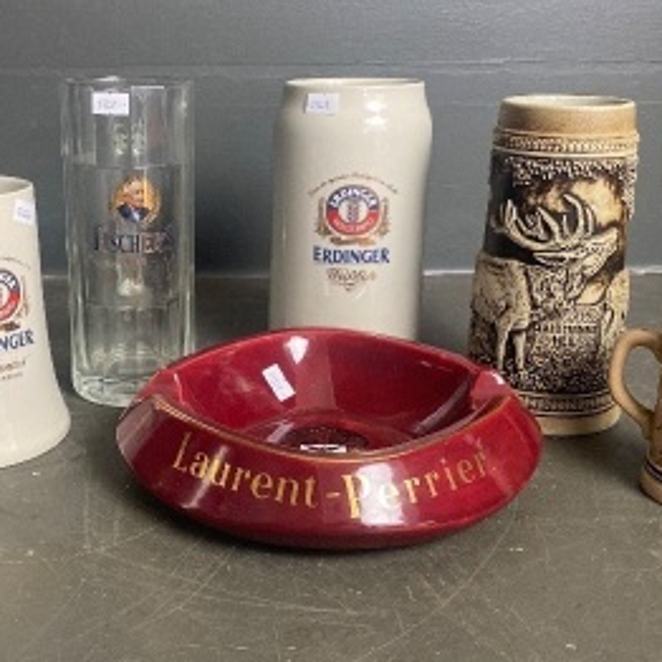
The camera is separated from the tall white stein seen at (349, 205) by 948 mm.
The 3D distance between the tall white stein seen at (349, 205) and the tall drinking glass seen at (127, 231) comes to 132 mm.
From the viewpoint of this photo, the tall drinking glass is 966 mm away.
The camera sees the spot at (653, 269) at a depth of 1260 mm.
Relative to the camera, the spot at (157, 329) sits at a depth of 1008 mm.
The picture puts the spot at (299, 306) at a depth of 978 mm.
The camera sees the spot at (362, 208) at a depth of 948 mm.
